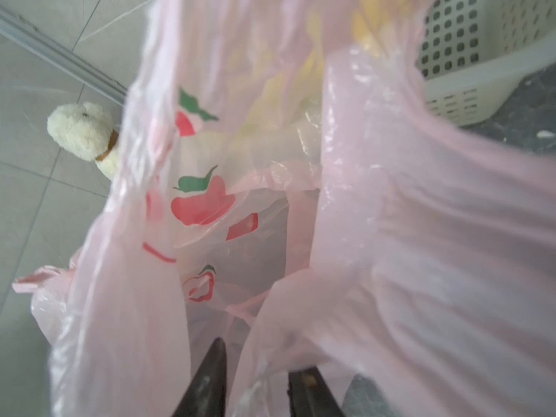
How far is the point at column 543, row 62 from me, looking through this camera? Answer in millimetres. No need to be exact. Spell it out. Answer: one hundred twenty-six millimetres
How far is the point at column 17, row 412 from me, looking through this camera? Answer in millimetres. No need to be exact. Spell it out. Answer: four hundred sixty-seven millimetres
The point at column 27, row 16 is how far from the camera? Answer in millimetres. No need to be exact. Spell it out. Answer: five hundred nine millimetres
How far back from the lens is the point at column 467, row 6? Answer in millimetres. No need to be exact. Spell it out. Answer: two hundred sixty millimetres
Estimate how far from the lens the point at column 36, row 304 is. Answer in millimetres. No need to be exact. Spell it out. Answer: three hundred seven millimetres
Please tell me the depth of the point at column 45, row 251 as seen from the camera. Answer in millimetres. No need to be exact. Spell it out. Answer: five hundred twenty-six millimetres
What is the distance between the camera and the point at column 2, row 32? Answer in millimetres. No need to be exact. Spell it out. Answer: five hundred three millimetres
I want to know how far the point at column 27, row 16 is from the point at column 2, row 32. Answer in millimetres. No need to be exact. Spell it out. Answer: sixty-three millimetres
